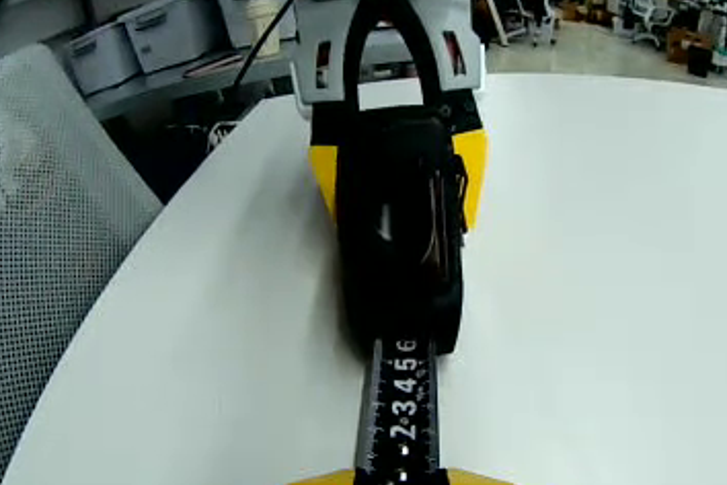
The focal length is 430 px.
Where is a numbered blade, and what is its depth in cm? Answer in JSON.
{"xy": [395, 428], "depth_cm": 12.9}
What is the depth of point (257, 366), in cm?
18.2
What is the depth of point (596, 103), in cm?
40.6
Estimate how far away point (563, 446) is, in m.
0.140
